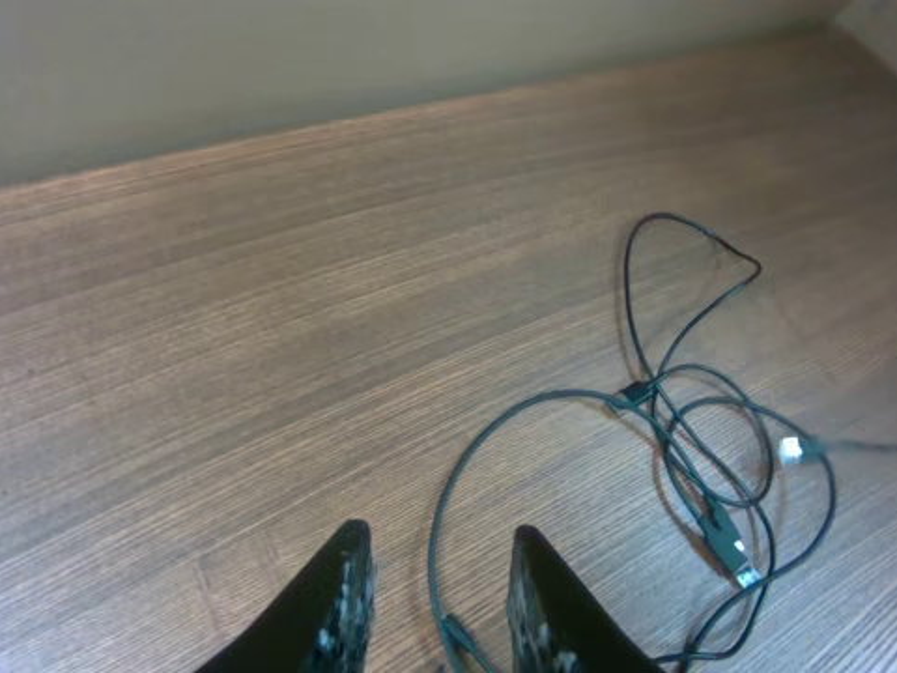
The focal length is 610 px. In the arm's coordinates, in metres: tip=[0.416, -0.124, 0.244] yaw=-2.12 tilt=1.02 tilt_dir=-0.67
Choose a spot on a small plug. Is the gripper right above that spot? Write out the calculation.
Small plug: at (722, 539)
Where the gripper would land: (346, 660)
Error right in the image ~ 0.234 m
Error up in the image ~ 0.074 m
Image right, in the arm's axes = (cos(yaw), sin(yaw)) = (cos(-2.12), sin(-2.12)) = (-0.522, -0.853)
Image up, in the arm's axes = (-sin(yaw), cos(yaw)) = (0.853, -0.522)
Move = error right * image right + error up * image up = 0.234 * (-0.522, -0.853) + 0.074 * (0.853, -0.522) = (-0.059, -0.238) m
New position = tip + move = (0.416, -0.124) + (-0.059, -0.238) = (0.357, -0.362) m
Length of the move = sqrt((-0.059)**2 + (-0.238)**2) = 0.245 m
Lined up (within 0.02 m)? 0.245 >= 0.02, so no
